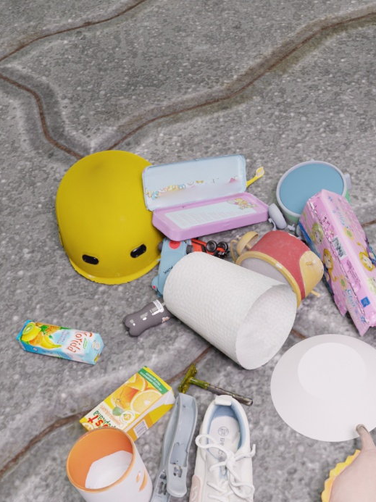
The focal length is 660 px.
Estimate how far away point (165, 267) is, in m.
1.046
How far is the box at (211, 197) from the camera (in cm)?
111.9
